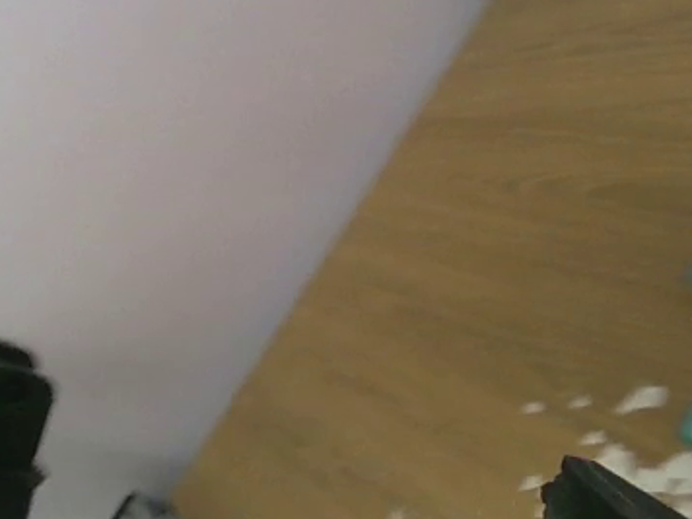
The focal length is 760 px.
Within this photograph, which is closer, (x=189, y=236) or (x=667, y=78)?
(x=667, y=78)

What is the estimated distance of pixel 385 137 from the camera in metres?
0.885

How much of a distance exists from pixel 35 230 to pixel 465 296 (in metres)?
0.408

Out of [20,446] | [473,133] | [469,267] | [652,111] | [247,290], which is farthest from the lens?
[247,290]

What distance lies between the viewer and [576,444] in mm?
477

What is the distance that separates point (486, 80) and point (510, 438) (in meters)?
0.408

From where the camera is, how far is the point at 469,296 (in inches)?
24.45

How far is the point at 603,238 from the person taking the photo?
1.825 feet

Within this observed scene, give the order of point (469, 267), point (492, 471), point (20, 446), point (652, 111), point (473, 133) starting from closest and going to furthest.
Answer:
1. point (20, 446)
2. point (492, 471)
3. point (652, 111)
4. point (469, 267)
5. point (473, 133)

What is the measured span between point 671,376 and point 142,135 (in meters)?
0.521

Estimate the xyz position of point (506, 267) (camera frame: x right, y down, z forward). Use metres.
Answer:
(0.124, 0.006, 0.611)

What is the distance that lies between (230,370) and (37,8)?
420mm

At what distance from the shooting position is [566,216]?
0.596m

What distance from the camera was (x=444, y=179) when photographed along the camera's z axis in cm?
74.2

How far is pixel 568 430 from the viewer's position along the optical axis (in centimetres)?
48.6

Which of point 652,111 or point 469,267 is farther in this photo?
point 469,267

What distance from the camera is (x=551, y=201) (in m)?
0.617

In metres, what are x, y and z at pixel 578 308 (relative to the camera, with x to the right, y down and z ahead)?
(0.156, 0.033, 0.536)

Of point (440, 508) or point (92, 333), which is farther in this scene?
point (92, 333)

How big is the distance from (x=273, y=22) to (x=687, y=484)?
1.924ft

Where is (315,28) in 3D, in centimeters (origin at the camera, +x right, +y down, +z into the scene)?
(-3.4, -25.1, 82.2)

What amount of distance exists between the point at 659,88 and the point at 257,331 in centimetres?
46.3

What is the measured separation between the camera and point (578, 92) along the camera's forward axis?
671 millimetres
